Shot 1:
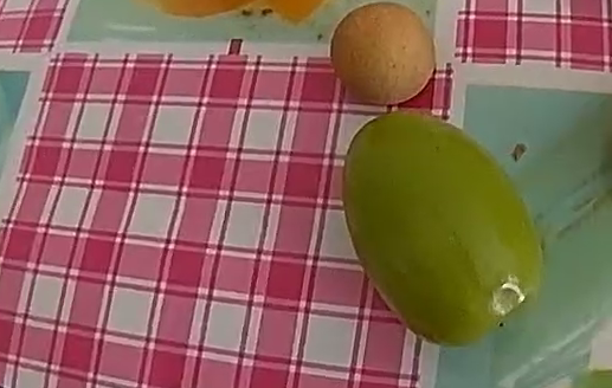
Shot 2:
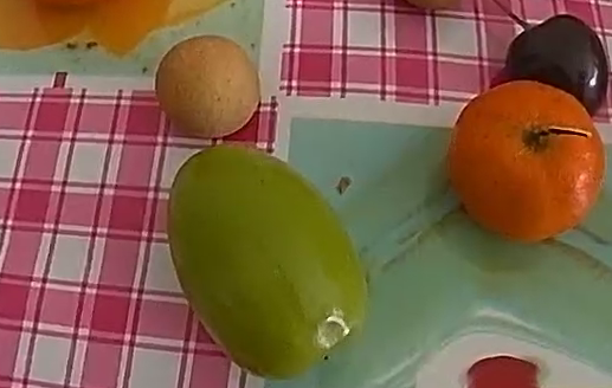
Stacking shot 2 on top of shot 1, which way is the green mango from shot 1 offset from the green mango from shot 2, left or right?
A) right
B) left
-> A) right
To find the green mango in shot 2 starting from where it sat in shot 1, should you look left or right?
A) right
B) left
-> B) left
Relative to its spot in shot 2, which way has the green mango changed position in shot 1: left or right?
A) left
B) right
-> B) right
